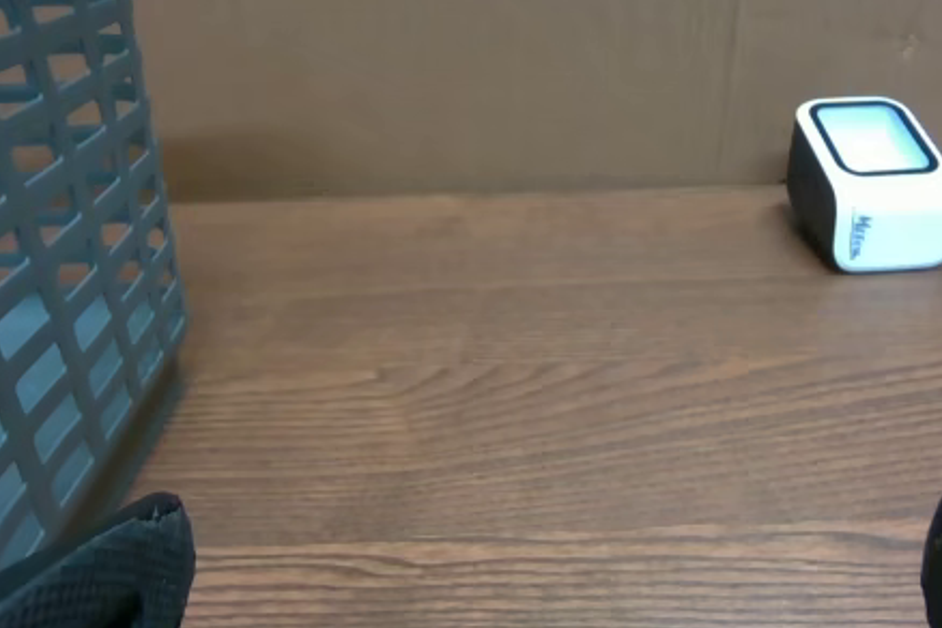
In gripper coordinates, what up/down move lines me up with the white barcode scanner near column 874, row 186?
down 7.1 centimeters

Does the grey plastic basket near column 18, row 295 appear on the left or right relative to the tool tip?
left

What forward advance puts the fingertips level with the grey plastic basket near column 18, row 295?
~13.1 centimeters

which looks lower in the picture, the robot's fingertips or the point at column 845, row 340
the robot's fingertips

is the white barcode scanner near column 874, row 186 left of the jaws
nope

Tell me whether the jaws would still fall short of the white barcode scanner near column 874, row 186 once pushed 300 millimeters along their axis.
yep

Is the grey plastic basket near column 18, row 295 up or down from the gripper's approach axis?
down

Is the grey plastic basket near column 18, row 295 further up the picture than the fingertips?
yep

